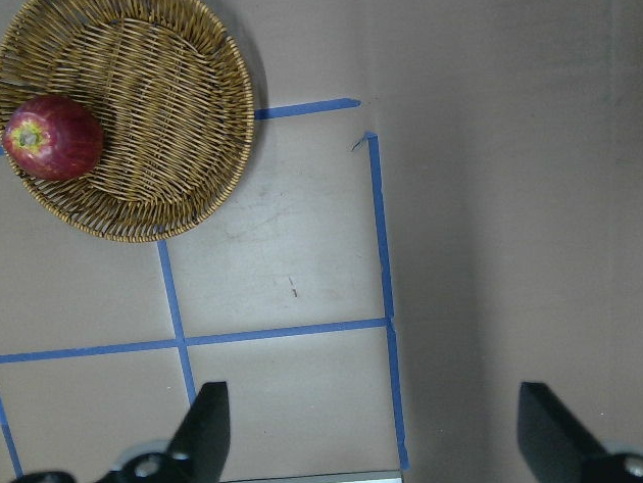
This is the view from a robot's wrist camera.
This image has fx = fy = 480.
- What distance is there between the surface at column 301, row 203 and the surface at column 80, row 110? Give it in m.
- The distance is about 0.226m.
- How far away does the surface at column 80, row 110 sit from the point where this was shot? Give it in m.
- That's 0.444m.
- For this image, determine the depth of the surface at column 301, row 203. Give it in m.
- Looks like 0.500m.
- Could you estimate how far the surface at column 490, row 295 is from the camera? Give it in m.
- I'd say 0.516m.
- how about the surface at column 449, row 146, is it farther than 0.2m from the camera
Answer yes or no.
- yes
